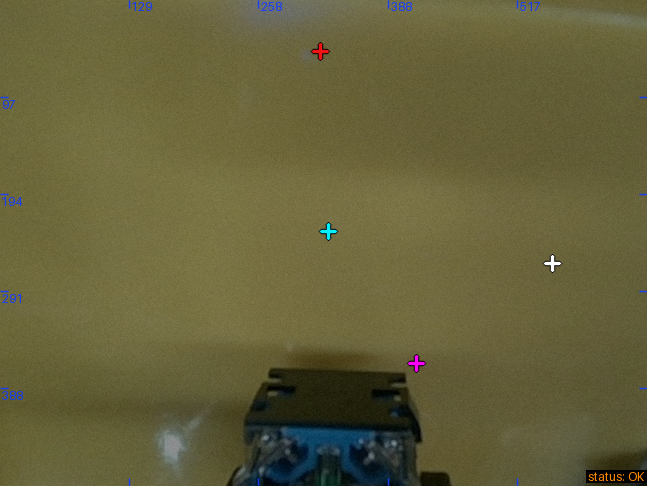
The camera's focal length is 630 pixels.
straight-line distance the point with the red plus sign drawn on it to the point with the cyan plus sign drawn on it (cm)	4.0
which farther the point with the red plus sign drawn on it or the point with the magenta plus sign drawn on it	point with the magenta plus sign drawn on it
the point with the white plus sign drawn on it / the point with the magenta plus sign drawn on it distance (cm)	4.3
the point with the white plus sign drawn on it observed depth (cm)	15.0
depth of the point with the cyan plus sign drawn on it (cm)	14.7
